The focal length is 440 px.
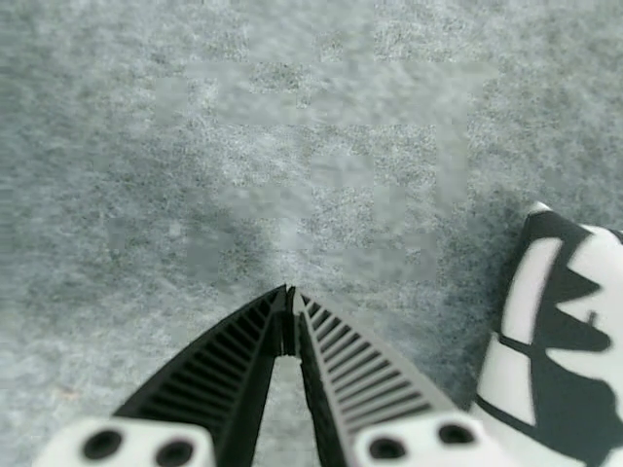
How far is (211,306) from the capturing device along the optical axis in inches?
5.02

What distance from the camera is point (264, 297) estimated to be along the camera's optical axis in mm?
117

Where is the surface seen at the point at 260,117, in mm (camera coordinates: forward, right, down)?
(125, -12, -32)

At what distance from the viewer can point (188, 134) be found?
0.123 metres

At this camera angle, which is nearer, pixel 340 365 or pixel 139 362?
pixel 340 365

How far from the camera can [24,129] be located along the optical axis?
0.119 meters

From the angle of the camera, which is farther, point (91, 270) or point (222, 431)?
point (91, 270)

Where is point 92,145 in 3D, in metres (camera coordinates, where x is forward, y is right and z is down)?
(0.121, -0.058, -0.023)

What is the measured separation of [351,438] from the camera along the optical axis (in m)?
0.074

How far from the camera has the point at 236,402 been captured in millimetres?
85

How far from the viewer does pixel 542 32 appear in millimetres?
131

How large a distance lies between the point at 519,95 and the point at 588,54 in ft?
0.081

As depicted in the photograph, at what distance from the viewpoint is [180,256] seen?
12.6 cm

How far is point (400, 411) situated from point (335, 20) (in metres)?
0.102

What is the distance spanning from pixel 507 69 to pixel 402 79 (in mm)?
32

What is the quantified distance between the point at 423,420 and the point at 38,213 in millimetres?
111
